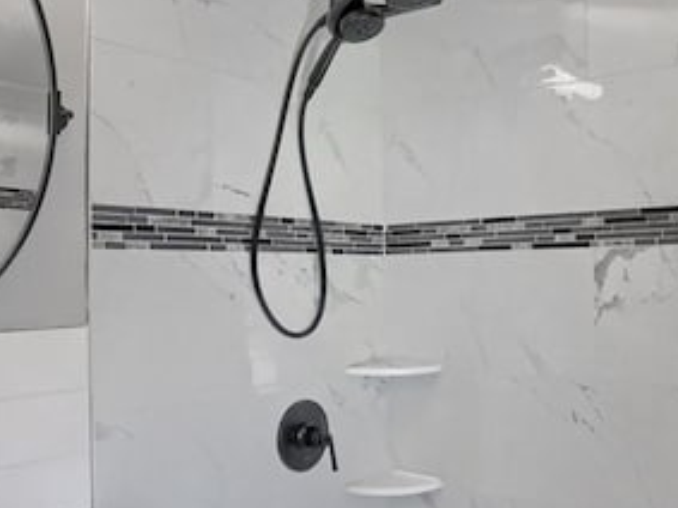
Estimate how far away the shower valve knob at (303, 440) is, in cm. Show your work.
Opposite edges: (306, 399), (306, 472)
Real size ~ 18.2 cm
Apparent size = 472 - 399 = 73 px
Focal length ~ 790 px
Depth = focal length * real size / apparent size = 790 * 18.2 / 73 = 197.0 cm
